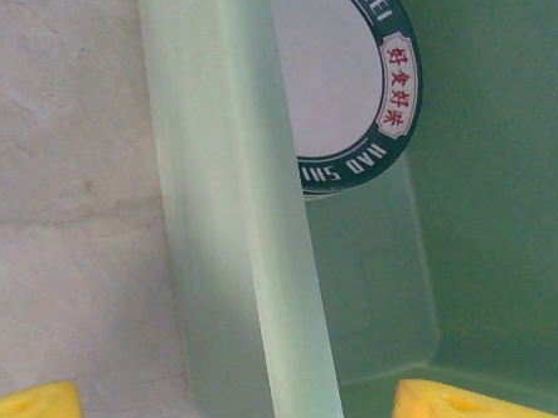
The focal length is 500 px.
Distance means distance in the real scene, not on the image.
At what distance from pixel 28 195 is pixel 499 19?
1.025 feet

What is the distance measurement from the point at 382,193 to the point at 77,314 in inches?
9.34

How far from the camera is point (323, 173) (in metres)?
0.31

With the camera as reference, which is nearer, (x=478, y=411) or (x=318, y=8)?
(x=478, y=411)

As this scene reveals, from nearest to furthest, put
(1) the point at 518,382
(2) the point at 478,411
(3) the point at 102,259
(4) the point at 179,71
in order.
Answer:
(2) the point at 478,411 < (4) the point at 179,71 < (3) the point at 102,259 < (1) the point at 518,382

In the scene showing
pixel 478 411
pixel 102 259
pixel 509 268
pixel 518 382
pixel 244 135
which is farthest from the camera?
pixel 509 268

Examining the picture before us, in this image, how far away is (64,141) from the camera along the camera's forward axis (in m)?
0.28

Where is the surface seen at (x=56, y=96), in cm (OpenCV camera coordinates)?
(-13.4, -6.8, 28.7)

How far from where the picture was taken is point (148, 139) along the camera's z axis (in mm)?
309

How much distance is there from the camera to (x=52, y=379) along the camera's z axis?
10.14 inches

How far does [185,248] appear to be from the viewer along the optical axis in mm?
261

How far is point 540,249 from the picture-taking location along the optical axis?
1.050ft

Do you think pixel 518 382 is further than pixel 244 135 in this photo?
Yes

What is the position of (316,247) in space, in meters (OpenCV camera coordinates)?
(0.026, 0.027, 0.352)

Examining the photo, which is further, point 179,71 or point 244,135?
point 179,71

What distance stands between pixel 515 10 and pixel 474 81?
0.05 metres

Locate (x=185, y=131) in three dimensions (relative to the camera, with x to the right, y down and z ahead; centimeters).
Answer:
(-4.5, -3.7, 23.5)

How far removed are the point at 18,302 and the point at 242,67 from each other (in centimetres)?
20.3

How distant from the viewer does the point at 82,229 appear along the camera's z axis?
0.28 metres

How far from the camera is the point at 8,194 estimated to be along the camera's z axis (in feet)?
0.87

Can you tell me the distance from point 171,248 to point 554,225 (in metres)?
0.23

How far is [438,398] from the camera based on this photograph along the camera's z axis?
0.08 metres

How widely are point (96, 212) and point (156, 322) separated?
0.07m
